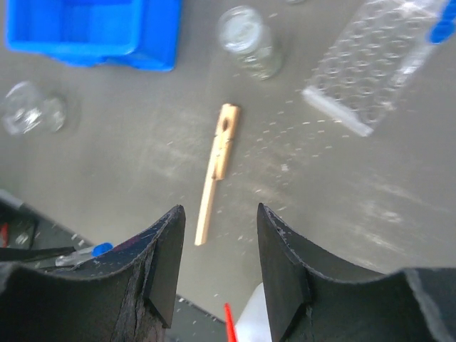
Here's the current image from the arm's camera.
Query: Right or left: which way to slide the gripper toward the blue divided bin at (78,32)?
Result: Left.
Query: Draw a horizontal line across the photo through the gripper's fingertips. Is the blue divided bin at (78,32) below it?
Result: No.
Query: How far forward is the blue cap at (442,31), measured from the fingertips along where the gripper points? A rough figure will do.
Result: 120 mm.
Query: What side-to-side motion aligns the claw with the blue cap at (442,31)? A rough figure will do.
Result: Right by 155 mm.
